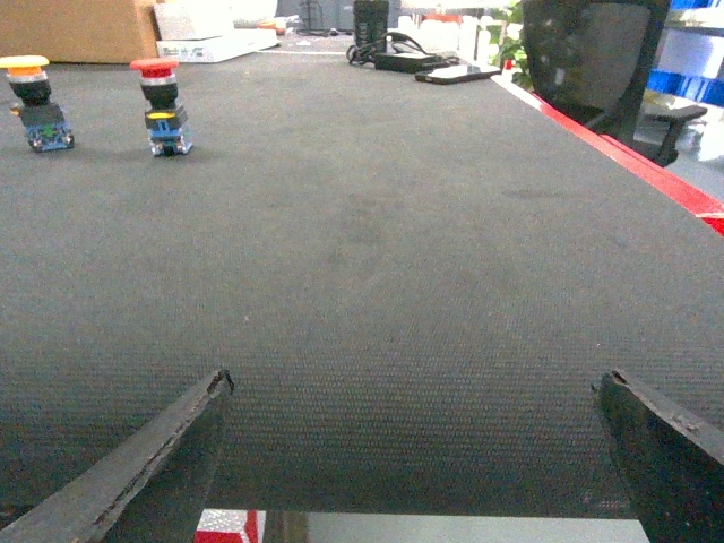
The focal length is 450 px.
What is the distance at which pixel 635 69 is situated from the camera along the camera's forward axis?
1436 mm

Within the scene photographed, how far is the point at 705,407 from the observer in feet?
0.601

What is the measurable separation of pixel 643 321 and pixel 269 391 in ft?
0.565

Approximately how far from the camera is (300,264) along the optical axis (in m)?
0.249

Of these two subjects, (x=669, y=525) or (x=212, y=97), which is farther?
(x=212, y=97)

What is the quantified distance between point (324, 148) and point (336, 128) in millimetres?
85

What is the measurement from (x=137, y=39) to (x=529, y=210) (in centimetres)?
106.0

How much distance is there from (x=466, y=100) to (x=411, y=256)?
0.513 m

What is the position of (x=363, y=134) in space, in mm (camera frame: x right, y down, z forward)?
(-6, -160, 494)

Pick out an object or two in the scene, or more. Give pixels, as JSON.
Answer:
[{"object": "office chair", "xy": [588, 58]}]

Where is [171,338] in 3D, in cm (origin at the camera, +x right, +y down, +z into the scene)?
(-8.7, 2.5, 19.9)

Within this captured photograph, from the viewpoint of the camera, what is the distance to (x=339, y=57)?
1227 millimetres

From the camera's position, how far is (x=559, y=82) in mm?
1625

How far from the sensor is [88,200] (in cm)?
32.4

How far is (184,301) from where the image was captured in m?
0.220

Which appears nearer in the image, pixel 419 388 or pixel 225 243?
pixel 419 388

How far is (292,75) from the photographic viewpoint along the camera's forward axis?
90.8cm

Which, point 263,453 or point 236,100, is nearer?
point 263,453
